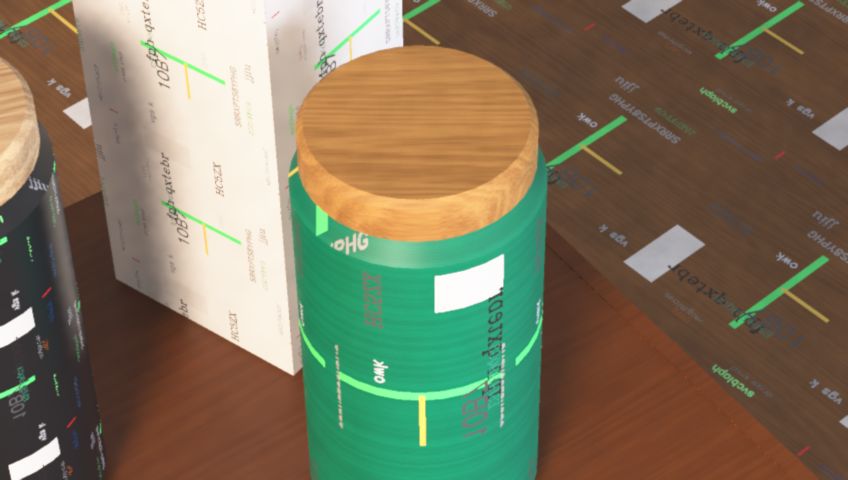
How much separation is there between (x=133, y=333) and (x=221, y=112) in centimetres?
11.0

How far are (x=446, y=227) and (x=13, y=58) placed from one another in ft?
3.404

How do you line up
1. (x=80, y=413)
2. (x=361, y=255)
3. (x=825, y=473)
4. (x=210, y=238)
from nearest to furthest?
(x=361, y=255), (x=80, y=413), (x=210, y=238), (x=825, y=473)

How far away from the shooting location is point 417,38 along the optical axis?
1577 millimetres

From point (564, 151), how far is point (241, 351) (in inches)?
30.82

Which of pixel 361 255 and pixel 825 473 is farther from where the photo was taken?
pixel 825 473

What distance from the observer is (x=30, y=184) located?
0.594 metres

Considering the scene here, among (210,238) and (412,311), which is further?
(210,238)

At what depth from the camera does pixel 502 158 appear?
0.583 metres

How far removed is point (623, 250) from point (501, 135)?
33.40 inches

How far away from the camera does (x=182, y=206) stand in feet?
2.306

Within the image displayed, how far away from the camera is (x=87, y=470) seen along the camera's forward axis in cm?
67.1

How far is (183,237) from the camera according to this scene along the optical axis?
713mm

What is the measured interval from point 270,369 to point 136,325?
0.160 feet

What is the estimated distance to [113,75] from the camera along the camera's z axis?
68.2 centimetres

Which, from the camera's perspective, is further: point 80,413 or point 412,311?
point 80,413

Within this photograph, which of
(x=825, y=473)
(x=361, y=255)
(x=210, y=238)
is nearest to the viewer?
(x=361, y=255)

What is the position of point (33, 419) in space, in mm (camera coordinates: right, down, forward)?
(-109, 50, 634)

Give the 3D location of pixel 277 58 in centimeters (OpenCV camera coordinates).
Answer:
(-4.1, -5.1, 63.4)

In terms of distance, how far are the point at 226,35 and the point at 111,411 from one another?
0.144 m

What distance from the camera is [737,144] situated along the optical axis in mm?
1497

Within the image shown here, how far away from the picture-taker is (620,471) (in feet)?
2.283

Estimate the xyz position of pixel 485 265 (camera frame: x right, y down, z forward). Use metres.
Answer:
(0.016, 0.007, 0.590)
